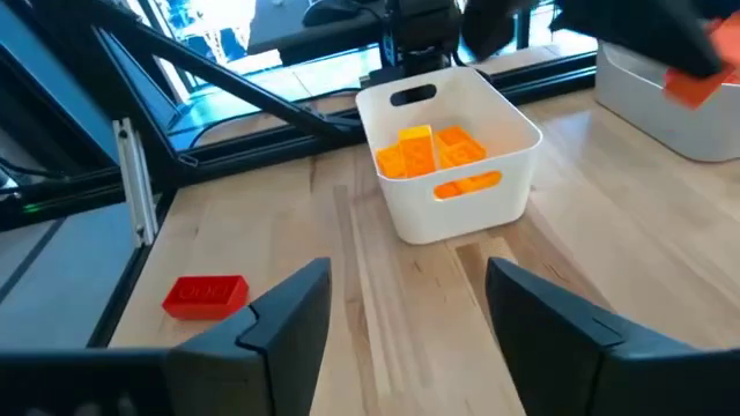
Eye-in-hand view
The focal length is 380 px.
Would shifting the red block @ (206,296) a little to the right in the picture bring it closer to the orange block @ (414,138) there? Yes.
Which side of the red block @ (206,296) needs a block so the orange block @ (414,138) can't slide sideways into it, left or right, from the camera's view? Right.
